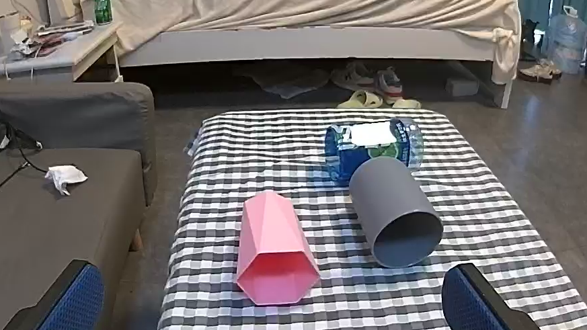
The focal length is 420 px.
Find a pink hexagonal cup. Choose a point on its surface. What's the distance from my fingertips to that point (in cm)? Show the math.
Where the fingertips would meet: at (271, 255), depth ~ 13.1 cm
Pink hexagonal cup: at (278, 268), depth ~ 32.3 cm
Forward = object depth - fingertip depth = 32.3 - 13.1 = 19.2 cm
Right of the fingertips ~ 0.5 cm
Down from the fingertips ~ 6.2 cm
Straight-line distance = sqrt(forward**2 + right**2 + down**2) = sqrt(19.2**2 + 0.5**2 + 6.2**2) = 20.2 cm
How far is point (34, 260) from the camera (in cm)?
63.6
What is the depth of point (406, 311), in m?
0.326
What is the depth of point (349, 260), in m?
0.385
